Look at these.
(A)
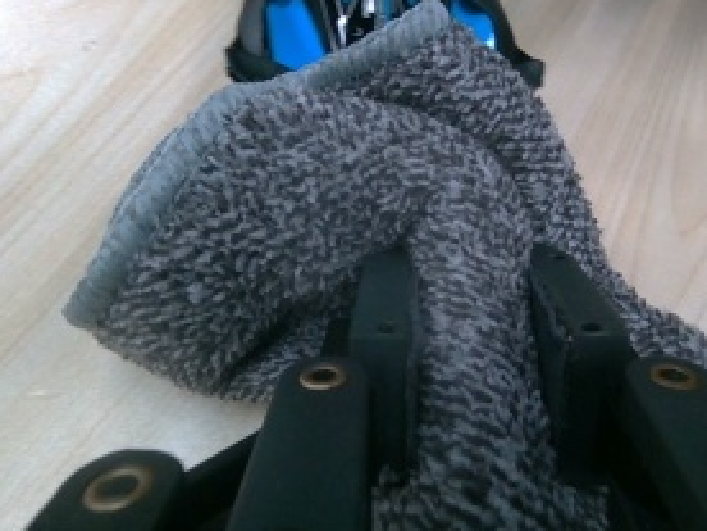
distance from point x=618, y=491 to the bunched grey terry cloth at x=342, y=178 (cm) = 5.8
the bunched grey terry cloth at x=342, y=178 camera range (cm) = 8.7
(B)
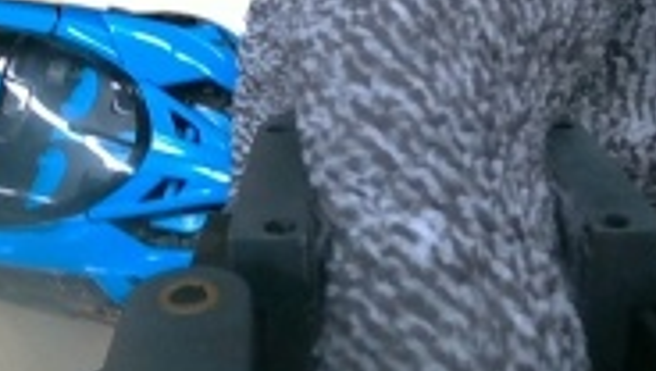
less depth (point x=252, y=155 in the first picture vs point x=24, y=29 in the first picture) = point x=252, y=155 in the first picture
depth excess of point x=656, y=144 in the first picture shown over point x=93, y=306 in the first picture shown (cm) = 6.6
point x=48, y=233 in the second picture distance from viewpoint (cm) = 15.5
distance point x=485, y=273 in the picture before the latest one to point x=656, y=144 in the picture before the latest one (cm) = 10.7
